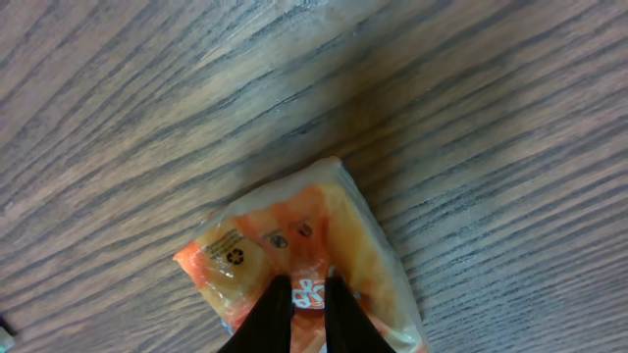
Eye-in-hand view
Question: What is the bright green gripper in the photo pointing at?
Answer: The gripper's fingers are black, not green; they're over the packet.

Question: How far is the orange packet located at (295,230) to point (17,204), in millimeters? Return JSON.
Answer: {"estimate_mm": 106}

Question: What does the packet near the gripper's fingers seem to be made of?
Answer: It seems to be made of thin, crinkly plastic film.

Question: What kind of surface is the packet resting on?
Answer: It is resting on a brownish-grey surface with a wood-grain pattern.

